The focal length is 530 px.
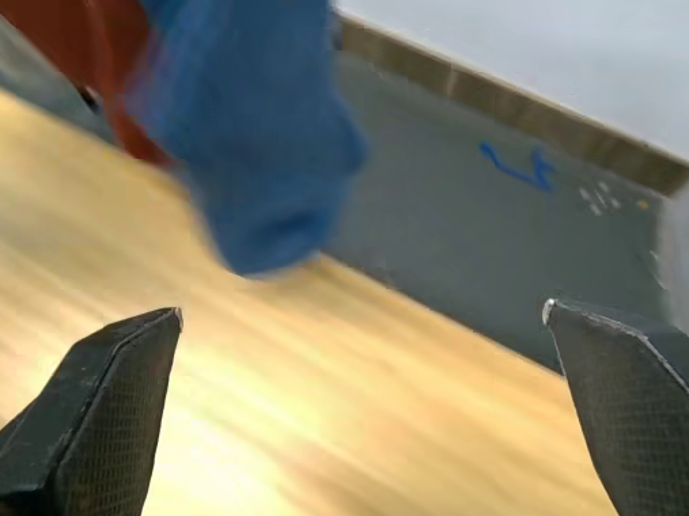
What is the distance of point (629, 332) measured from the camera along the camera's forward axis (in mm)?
80

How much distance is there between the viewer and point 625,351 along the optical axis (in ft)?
0.264

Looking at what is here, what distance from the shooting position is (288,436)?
0.311 m

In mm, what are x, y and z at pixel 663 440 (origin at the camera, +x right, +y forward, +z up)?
(42, 71, -24)

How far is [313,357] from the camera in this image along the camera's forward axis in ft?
1.091

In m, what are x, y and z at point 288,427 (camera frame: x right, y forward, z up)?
(-0.033, 0.313, -0.101)

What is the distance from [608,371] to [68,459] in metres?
0.078

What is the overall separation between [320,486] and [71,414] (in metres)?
0.263

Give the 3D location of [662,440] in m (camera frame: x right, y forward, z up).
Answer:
(0.042, 0.071, -0.024)

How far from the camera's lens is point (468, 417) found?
0.317 metres

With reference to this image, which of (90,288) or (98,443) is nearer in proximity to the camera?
(98,443)

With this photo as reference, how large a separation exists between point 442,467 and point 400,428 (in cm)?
3.2

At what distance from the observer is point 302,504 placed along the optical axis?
0.296 meters

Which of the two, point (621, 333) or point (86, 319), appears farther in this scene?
point (86, 319)

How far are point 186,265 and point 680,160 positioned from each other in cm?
101.7

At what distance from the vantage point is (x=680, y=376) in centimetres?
6.9

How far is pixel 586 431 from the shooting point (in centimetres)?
9.3

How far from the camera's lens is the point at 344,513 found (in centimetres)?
29.5

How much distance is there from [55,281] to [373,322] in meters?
0.221

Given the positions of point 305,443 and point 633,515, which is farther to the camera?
point 305,443
